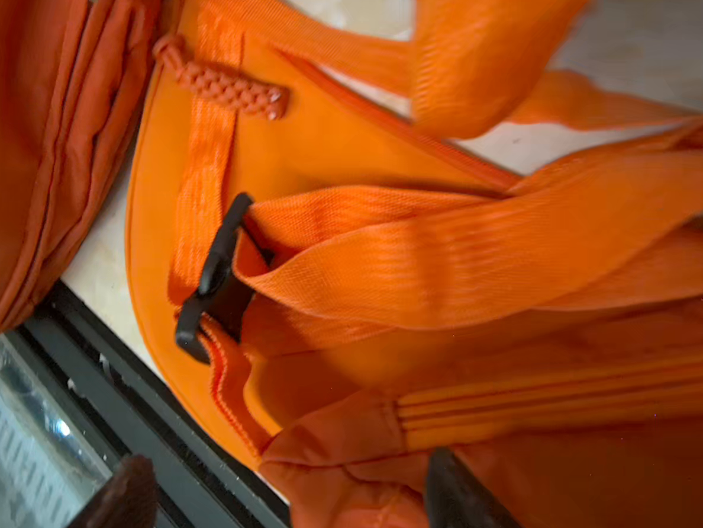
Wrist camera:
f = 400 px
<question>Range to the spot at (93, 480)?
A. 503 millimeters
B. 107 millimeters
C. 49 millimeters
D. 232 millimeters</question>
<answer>D</answer>
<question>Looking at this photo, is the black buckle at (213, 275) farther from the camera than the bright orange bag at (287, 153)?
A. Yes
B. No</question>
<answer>B</answer>
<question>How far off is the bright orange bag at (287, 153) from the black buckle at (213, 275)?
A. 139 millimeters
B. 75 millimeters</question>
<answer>B</answer>
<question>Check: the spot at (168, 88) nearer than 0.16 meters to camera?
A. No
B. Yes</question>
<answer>A</answer>
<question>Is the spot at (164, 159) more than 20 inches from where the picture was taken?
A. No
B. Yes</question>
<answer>A</answer>
